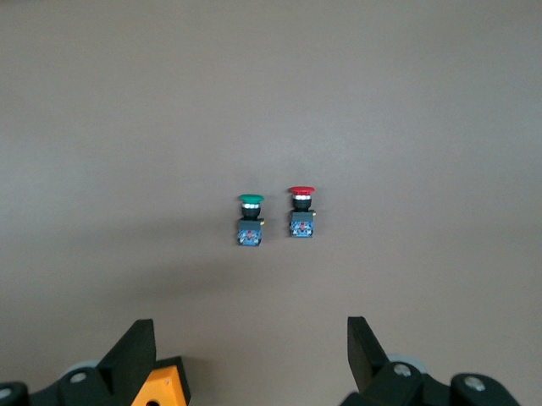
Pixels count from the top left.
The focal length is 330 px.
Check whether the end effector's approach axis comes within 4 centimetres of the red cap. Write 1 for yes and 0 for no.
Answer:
0
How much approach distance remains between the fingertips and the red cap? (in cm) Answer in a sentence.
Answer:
Only counting the approach direction, the red cap is forward of the fingertip plane by 34.1 centimetres.
